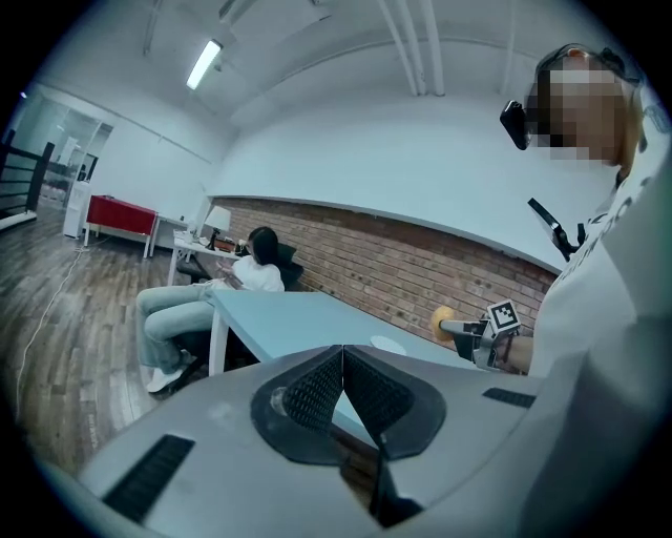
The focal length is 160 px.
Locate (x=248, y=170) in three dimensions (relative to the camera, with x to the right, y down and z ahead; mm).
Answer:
(-1331, -1442, 1918)

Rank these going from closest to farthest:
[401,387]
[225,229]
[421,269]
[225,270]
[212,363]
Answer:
1. [401,387]
2. [212,363]
3. [225,270]
4. [421,269]
5. [225,229]

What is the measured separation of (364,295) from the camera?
1090mm

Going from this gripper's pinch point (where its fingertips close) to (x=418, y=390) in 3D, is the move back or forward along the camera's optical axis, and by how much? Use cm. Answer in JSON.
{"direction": "back", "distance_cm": 5.5}

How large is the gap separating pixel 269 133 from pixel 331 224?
6.735ft

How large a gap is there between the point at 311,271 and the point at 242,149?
287.2 centimetres

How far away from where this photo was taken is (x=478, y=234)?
2.324ft

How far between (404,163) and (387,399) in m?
1.268

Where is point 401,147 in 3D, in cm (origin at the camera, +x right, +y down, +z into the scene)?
(46.0, -90.2, 96.3)

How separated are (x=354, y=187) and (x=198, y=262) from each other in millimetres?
3517

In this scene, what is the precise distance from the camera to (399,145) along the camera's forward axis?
0.973 meters

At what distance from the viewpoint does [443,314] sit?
0.372m

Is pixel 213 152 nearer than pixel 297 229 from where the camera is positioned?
No

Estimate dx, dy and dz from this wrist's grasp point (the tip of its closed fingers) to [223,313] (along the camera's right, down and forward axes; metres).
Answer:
(-0.404, 0.098, 0.351)

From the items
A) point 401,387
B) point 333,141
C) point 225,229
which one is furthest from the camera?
point 333,141

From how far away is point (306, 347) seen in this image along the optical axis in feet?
1.403

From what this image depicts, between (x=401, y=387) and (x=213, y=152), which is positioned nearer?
(x=401, y=387)

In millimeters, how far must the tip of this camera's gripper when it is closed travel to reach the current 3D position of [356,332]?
600

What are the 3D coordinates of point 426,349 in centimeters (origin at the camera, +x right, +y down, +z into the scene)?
(44.7, 41.1, 70.3)

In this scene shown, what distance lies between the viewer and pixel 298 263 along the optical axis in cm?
139.3

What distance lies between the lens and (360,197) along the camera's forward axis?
3.480 ft

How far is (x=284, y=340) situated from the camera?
41.7 cm

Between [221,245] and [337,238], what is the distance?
1142mm

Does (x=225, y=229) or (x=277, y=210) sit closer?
(x=225, y=229)

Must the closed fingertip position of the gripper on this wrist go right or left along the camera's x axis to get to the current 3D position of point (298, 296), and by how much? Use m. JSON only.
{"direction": "left", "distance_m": 0.240}

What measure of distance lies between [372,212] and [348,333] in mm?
831

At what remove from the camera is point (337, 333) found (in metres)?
0.594
